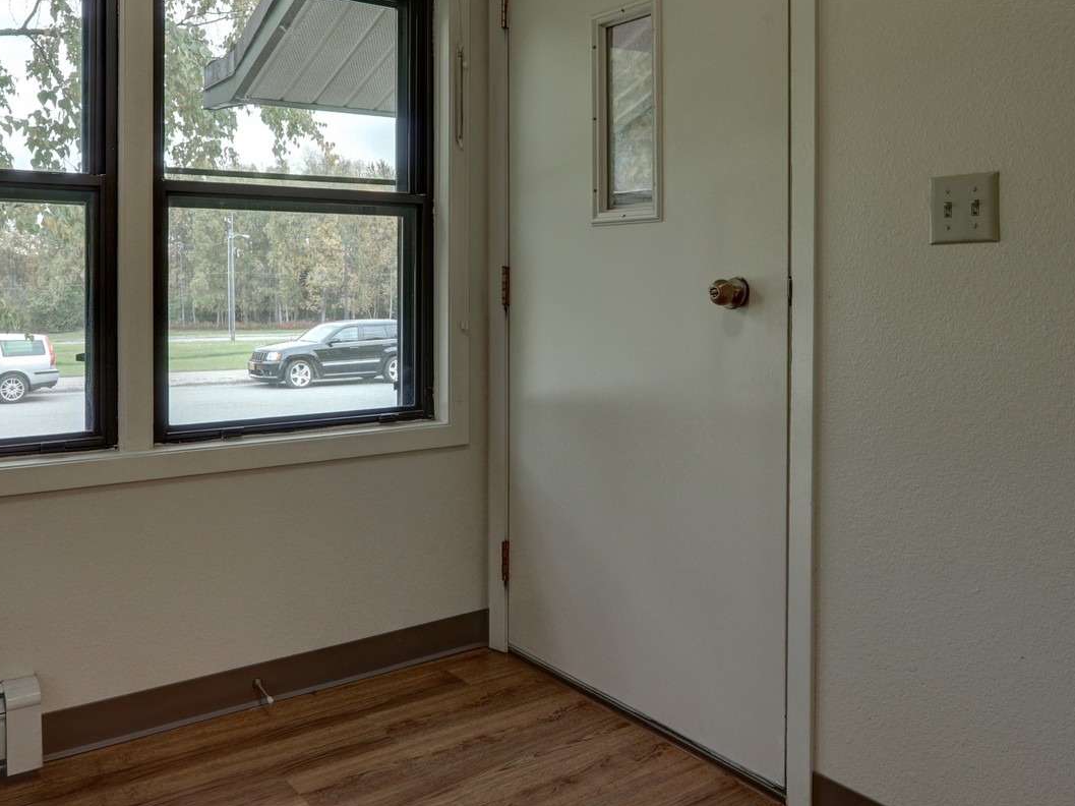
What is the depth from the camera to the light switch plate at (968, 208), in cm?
173.8
